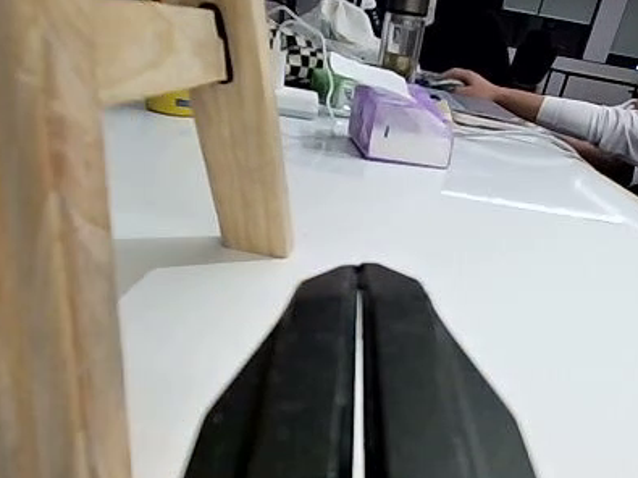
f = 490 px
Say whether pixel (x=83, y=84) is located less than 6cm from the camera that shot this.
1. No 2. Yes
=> 1.
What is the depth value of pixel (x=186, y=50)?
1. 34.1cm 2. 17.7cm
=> 2.
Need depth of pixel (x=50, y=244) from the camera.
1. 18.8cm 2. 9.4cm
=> 2.
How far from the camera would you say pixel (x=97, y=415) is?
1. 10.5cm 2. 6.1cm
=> 1.
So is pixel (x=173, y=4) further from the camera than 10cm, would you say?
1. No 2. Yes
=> 2.
